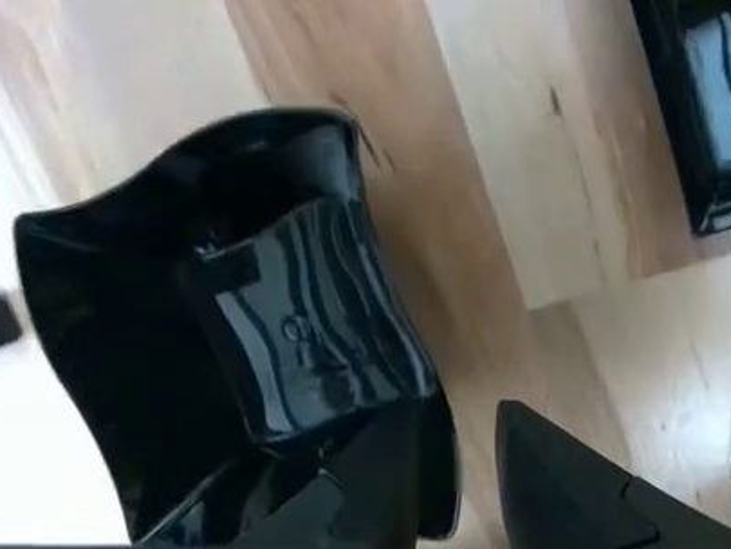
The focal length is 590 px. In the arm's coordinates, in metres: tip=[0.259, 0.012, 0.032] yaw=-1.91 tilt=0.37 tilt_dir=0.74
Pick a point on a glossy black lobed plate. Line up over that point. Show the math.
Glossy black lobed plate: at (237, 325)
Where the gripper would land: (498, 390)
Offset right in the picture: about -0.064 m
Offset up in the picture: about 0.015 m
Picture right, in the arm's axes = (cos(yaw), sin(yaw)) = (cos(-1.91), sin(-1.91)) = (-0.333, -0.943)
Picture up, in the arm's axes = (-sin(yaw), cos(yaw)) = (0.943, -0.333)
Move = offset right * picture right + offset up * picture up = -0.064 * (-0.333, -0.943) + 0.015 * (0.943, -0.333) = (0.035, 0.055) m
Target = tip + move = (0.259, 0.012) + (0.035, 0.055) = (0.294, 0.067) m
Distance to move = sqrt(0.035^2 + 0.055^2) = 0.065 m
Lined up to begin with (within 0.02 m)? 0.065 >= 0.02, so no
